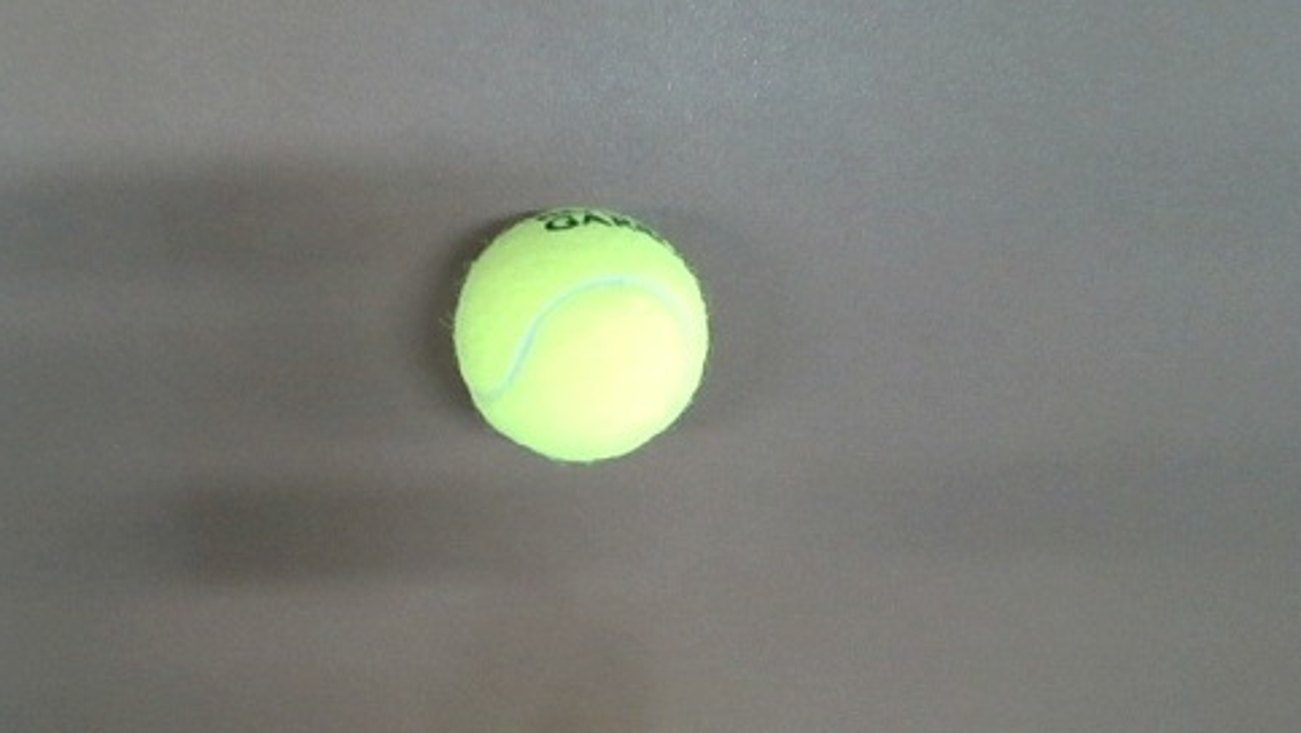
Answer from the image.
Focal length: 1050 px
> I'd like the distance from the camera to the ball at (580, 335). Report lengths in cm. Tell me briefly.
The z-distance from the camera to the ball at (580, 335) is 25.5 cm.
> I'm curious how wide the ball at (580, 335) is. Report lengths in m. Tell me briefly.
The ball at (580, 335) is approximately 0.065 m in width.
